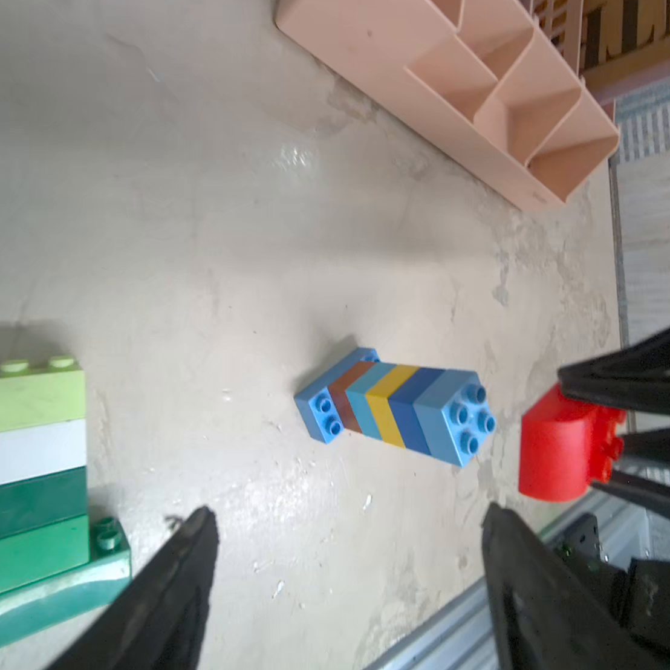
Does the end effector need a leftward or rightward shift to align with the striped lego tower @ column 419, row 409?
Horizontally, the striped lego tower @ column 419, row 409 is offset from the gripper to the right.

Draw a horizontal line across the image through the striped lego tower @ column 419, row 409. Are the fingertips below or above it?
The fingertips appear below the striped lego tower @ column 419, row 409 in the image.

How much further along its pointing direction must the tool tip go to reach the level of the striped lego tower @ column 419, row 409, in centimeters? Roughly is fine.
The along-axis distance from the fingertips to the striped lego tower @ column 419, row 409 works out to 10 centimeters.

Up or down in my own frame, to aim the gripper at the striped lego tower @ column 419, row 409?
To aim directly at the striped lego tower @ column 419, row 409, the end effector must shift, in its own frame, down.

